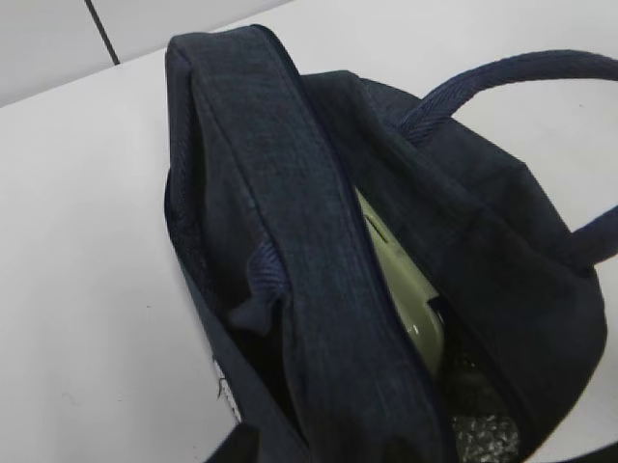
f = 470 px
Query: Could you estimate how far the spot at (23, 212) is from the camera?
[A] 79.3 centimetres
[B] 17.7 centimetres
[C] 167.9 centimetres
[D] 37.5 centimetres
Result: [D] 37.5 centimetres
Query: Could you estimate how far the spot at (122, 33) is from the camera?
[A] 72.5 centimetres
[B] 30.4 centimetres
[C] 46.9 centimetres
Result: [C] 46.9 centimetres
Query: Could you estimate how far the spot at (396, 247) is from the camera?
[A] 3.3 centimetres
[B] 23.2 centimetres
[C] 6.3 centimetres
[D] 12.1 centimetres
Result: [B] 23.2 centimetres
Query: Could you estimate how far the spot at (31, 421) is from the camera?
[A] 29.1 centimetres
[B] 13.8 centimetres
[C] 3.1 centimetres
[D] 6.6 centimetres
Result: [A] 29.1 centimetres
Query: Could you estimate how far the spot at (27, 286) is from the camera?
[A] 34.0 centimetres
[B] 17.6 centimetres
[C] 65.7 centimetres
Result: [A] 34.0 centimetres
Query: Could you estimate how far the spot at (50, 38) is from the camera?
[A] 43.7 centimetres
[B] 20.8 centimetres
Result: [A] 43.7 centimetres
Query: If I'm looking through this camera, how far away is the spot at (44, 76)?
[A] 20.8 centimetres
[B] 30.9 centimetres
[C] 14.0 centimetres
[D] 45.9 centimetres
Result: [D] 45.9 centimetres
